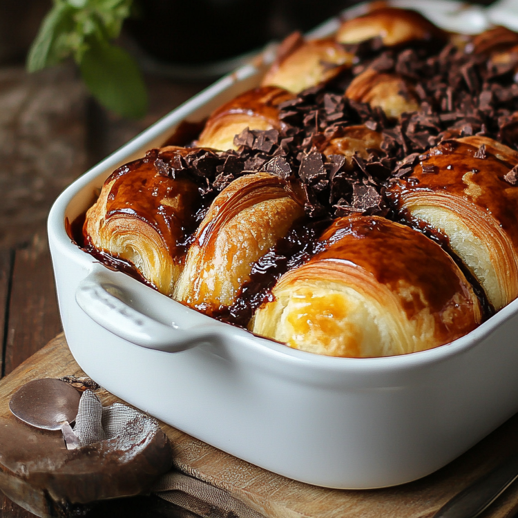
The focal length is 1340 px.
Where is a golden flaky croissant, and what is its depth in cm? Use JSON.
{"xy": [371, 293], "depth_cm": 46.4}
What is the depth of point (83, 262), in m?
0.495
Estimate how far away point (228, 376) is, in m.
0.474
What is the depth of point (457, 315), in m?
0.474
